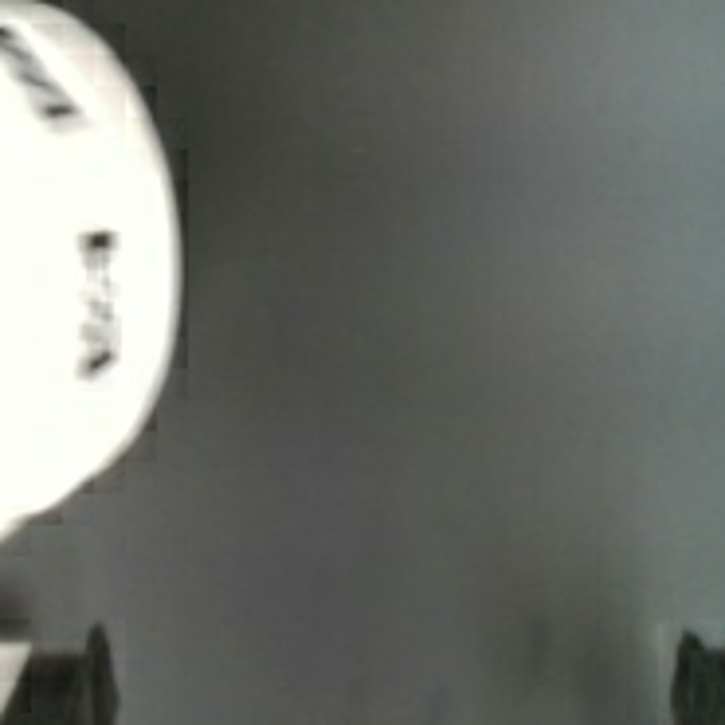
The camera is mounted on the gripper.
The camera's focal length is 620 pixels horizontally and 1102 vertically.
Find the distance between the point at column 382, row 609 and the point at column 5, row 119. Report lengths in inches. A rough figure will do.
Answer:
About 6 inches.
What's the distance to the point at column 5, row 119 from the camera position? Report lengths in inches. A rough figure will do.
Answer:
About 5 inches.
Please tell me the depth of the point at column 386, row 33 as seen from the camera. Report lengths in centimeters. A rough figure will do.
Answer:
About 21 centimeters.
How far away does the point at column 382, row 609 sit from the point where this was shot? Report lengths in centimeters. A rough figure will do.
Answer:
About 22 centimeters.
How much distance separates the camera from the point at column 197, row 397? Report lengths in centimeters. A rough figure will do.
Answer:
About 21 centimeters.
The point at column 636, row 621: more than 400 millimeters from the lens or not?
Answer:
No.
